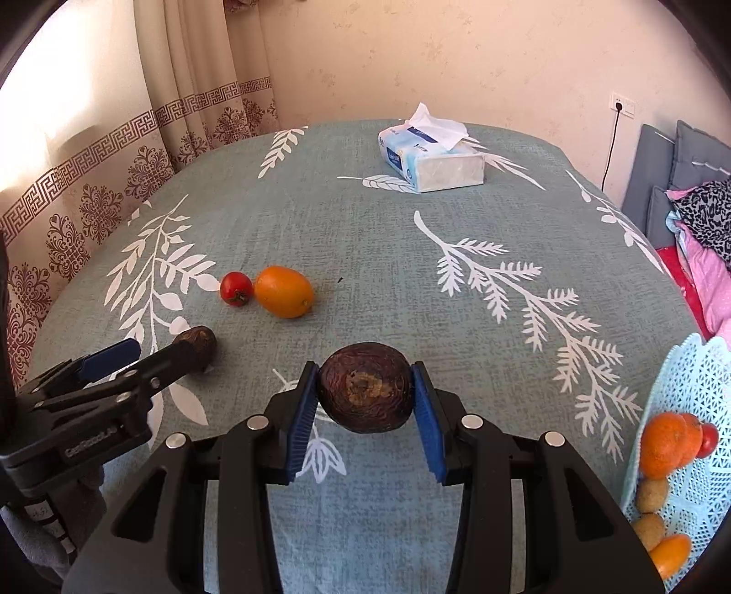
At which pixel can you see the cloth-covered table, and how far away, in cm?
(457, 320), 18.2 cm

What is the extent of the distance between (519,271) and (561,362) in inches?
3.45

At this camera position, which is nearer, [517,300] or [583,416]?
[583,416]

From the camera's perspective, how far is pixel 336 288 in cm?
21.3

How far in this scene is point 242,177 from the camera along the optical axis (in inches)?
15.08

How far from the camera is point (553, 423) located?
125mm

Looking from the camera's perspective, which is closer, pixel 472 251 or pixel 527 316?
pixel 527 316

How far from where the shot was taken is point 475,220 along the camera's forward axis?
25.5cm

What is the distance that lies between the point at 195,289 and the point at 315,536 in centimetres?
22.2

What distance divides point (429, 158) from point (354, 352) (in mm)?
241

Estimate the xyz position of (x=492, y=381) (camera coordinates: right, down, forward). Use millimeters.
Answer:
(77, 48, 151)

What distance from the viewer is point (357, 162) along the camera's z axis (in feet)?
1.209

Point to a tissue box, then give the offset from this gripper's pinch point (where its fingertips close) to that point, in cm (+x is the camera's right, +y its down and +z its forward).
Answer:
(428, 160), offset (6.9, -18.5, 13.8)

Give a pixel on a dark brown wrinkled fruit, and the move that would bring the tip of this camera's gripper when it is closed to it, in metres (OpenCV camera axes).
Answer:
(365, 395), offset (0.000, 0.000, -0.024)

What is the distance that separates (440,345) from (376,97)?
3.596 ft

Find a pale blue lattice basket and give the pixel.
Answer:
(680,369)

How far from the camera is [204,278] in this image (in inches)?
9.27

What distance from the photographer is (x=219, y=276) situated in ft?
0.777

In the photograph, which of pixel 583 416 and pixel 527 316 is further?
pixel 527 316

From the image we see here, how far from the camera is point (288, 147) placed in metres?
0.419

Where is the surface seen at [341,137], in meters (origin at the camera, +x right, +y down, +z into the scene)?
(-0.036, -0.272, 0.413)
